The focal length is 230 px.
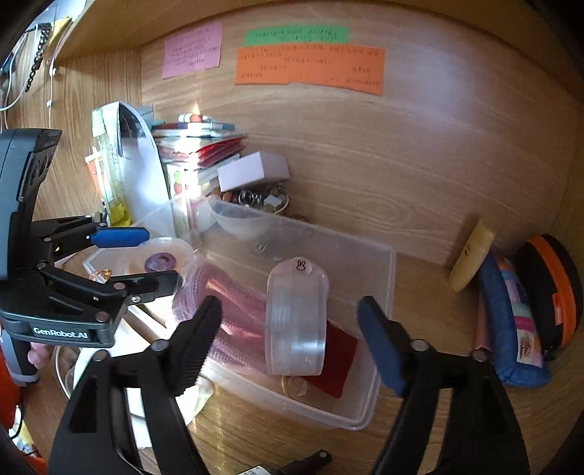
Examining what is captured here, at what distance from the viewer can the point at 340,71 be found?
211 millimetres

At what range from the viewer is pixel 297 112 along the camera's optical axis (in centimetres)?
26.5

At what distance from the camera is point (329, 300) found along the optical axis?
236 mm

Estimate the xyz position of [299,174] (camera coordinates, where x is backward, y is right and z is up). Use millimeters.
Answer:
(-314, 15, 99)

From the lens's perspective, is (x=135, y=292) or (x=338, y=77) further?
(x=338, y=77)

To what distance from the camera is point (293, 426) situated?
5.22 inches

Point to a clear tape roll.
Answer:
[296,321]

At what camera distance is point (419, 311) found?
0.741ft

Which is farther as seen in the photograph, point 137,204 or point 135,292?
point 137,204

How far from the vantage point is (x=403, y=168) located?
0.248 m

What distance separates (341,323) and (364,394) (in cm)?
11.8

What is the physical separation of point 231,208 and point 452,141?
0.280m

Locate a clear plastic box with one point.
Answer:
(359, 390)

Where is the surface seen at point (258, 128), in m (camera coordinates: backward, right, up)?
(-0.298, -0.043, 0.167)

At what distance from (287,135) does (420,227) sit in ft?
0.738

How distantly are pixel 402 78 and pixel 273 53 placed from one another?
169 millimetres

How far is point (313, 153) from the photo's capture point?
0.948 feet

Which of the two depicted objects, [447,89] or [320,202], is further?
[320,202]

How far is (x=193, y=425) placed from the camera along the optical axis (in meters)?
0.123
